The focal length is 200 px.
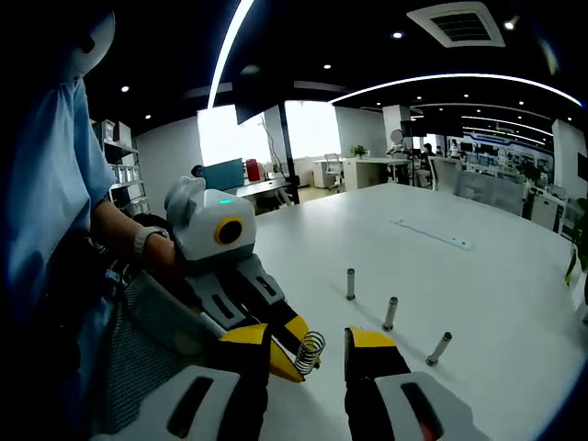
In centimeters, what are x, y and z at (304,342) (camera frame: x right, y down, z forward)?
(0.2, 8.7, 13.9)

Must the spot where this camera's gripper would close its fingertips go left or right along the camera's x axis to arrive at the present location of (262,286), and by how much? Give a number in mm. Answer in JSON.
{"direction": "left", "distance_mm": 42}

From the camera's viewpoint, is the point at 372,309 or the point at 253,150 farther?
the point at 253,150

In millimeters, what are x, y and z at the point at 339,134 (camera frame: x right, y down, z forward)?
(1048, -2818, 4942)

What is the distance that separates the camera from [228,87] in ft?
10.183

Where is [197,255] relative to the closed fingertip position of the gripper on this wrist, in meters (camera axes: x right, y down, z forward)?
(-0.088, -0.044, 0.016)

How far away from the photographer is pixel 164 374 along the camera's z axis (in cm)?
14.1

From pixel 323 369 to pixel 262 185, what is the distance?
1144 mm

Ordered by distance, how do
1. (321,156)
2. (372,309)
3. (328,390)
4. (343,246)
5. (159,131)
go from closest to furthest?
(328,390), (372,309), (343,246), (159,131), (321,156)

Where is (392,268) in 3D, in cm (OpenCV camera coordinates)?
(19.0, 7.3, 37.5)

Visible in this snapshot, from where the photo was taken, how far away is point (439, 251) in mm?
397

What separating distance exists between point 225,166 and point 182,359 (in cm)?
227.7

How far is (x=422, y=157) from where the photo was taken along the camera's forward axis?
3.203 meters

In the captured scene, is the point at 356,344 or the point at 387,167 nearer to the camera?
the point at 356,344

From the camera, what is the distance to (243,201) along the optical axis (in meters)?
0.159

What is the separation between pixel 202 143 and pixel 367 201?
4398mm

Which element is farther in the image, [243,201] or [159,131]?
[159,131]

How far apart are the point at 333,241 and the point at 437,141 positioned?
5256 mm

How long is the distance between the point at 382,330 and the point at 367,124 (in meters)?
6.324

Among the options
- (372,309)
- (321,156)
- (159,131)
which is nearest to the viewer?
(372,309)

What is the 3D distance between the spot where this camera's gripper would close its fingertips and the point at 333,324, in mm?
169

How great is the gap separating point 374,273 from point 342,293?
3.48 inches

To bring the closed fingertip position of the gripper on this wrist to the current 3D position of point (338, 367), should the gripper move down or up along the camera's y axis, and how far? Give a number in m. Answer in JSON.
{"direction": "down", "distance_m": 0.107}

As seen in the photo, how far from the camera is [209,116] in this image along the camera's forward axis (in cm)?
359.7

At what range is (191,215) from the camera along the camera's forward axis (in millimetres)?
136

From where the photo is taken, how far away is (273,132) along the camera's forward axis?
403.3 cm

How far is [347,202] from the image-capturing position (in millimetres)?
862
